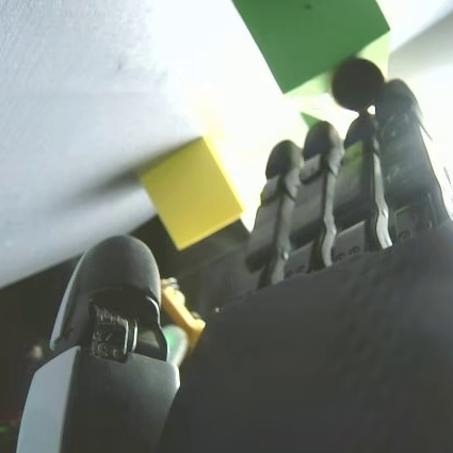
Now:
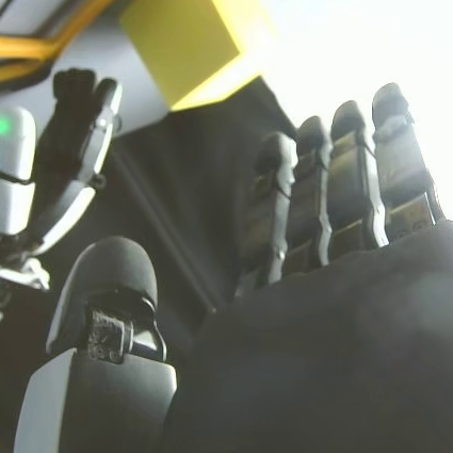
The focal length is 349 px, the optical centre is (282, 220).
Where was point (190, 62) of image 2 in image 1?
[200, 215]
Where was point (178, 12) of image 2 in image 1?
[194, 179]
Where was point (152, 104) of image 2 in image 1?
[128, 225]
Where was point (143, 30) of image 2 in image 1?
[161, 189]
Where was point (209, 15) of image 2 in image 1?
[220, 184]
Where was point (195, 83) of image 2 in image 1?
[203, 230]
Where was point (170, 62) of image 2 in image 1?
[182, 214]
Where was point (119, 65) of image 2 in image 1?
[121, 204]
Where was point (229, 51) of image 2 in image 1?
[234, 210]
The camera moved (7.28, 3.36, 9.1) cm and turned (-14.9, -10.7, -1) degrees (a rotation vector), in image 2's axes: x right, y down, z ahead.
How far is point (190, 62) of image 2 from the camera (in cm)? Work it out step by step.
Match in image 1: (200, 215)
Lens distortion: small
Corrected for the turn = (200, 215) rotated by (14.9, 10.7, 1) degrees = (266, 122)
Shift in x = 266 - 190 = 76 px
Pixels from centre = 266 - 282 = -16 px
Depth = (focal length · move right - pixels from centre · move ahead) / shift = (349 · 7.28 - (-16) · 9.1) / 76 = (2540.72 - (-145.6)) / 76 = 2686.32 / 76 = 35.3 cm
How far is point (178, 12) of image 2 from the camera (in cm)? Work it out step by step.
Match in image 1: (194, 179)
Lens distortion: small
Corrected for the turn = (194, 179) rotated by (14.9, 10.7, 1) degrees = (259, 83)
Shift in x = 259 - 178 = 81 px
Pixels from centre = 259 - 282 = -23 px
Depth = (focal length · move right - pixels from centre · move ahead) / shift = (349 · 7.28 - (-23) · 9.1) / 81 = (2540.72 - (-209.3)) / 81 = 2750.02 / 81 = 34.0 cm
